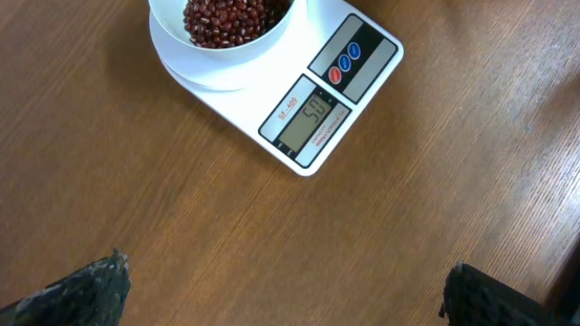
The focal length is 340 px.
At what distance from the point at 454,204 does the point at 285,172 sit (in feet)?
0.499

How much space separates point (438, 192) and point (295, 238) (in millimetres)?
134

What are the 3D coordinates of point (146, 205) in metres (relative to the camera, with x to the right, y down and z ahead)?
(-0.135, 0.040, 0.321)

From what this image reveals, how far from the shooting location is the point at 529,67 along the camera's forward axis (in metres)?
0.311

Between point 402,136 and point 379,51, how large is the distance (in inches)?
3.16

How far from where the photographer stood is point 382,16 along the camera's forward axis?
33.1 centimetres

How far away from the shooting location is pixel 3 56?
1.186 feet

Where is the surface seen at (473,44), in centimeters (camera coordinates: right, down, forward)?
(17.5, -11.3, 31.9)

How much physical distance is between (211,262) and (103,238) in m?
0.107

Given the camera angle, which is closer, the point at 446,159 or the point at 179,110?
the point at 446,159

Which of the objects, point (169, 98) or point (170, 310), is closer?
point (170, 310)

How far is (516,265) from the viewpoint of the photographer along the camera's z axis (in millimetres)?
286

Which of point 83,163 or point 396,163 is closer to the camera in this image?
point 396,163

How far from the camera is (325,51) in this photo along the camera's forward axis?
1.009 ft

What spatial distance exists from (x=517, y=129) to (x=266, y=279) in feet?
0.859

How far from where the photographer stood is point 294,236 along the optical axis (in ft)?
1.000

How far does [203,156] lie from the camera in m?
0.324

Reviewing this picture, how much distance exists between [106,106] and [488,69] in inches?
14.66

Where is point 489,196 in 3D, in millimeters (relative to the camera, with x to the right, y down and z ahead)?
(175, 29, 296)

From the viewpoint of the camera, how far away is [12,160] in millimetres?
341

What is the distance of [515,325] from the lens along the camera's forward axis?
71 millimetres
